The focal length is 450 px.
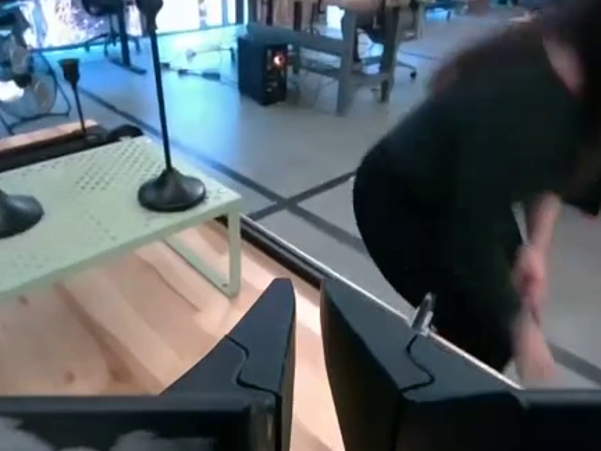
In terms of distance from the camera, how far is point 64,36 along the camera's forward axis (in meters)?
4.370

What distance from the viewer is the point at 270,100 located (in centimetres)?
367.5

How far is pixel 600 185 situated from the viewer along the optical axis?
2392 millimetres

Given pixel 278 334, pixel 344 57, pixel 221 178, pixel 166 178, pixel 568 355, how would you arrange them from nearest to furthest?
1. pixel 278 334
2. pixel 166 178
3. pixel 568 355
4. pixel 221 178
5. pixel 344 57

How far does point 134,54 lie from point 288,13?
2018mm

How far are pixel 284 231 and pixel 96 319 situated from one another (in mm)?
1686

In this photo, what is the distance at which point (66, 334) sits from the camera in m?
0.470

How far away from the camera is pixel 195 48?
481.1 centimetres

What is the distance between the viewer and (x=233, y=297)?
538 mm

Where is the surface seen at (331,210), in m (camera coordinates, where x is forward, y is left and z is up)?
(2.352, -0.157, 0.076)

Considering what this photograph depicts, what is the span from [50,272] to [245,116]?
325.7cm

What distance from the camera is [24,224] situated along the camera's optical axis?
39.0cm

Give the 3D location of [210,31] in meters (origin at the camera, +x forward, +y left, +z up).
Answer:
(4.947, 1.000, 2.153)

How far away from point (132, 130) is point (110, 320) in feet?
1.689

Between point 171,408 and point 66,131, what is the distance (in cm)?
104.8

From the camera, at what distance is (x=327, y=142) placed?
3.110 metres

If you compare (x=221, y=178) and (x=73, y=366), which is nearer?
(x=73, y=366)

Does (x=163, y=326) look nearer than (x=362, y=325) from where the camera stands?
No

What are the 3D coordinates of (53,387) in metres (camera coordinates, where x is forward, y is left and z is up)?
(0.415, 0.236, -0.155)

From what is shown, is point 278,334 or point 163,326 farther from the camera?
point 163,326

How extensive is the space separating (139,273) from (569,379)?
1517 mm

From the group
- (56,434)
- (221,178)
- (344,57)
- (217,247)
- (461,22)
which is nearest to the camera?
(56,434)

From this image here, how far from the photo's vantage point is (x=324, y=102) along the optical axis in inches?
147.82
